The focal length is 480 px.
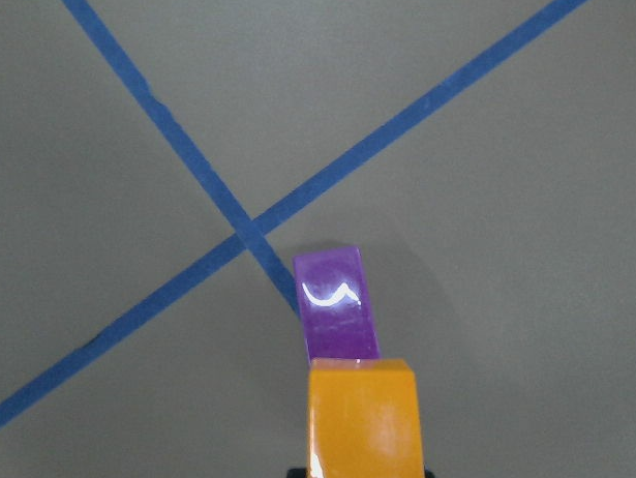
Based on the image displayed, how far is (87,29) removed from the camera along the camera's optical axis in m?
0.241

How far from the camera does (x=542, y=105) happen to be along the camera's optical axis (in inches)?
9.35

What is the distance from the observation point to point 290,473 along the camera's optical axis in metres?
0.147

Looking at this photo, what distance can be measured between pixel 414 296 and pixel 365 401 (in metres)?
0.108

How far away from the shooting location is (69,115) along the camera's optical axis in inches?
9.47

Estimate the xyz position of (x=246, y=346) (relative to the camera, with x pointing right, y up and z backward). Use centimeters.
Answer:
(-3.6, -5.3, -23.9)

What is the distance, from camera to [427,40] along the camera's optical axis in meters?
0.239

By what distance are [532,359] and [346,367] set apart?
137 mm

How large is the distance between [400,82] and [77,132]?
0.539 feet

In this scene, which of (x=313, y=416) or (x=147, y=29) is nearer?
(x=313, y=416)

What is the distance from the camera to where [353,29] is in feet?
0.784

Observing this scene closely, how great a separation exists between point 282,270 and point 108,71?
0.436 ft

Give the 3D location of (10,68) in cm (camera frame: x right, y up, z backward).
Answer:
(-15.5, 8.6, -24.1)

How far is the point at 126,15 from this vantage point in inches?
9.47

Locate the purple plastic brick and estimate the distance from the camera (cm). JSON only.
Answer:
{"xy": [337, 305], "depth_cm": 21.4}

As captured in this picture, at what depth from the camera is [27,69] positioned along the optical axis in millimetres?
241

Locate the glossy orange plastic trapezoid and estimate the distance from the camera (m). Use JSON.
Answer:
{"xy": [361, 421], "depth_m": 0.136}

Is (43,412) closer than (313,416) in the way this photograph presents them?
No

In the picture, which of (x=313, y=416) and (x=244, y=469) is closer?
(x=313, y=416)
